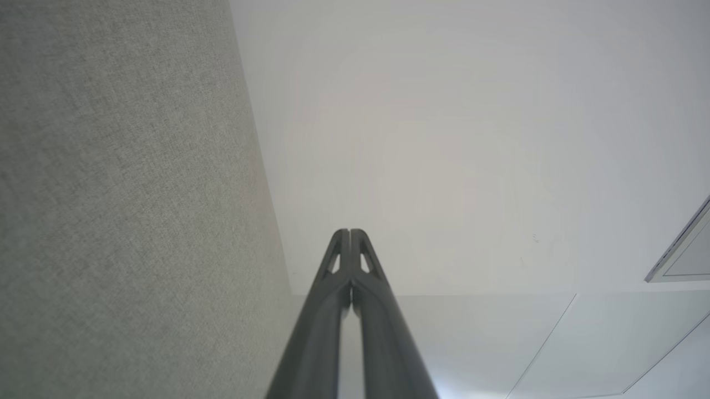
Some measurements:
the point at (118, 59) depth estimate:
15.0 cm
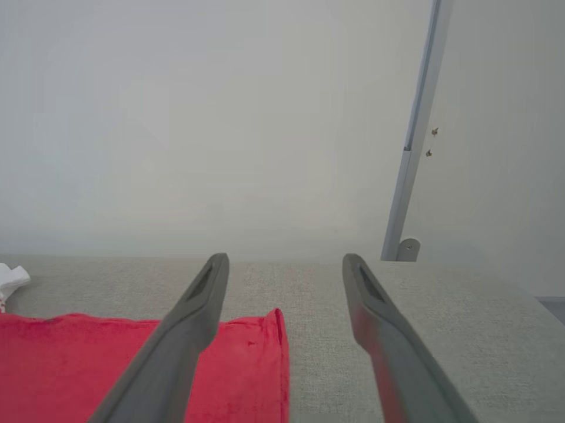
the point at (267, 86) depth estimate:
42.7 cm
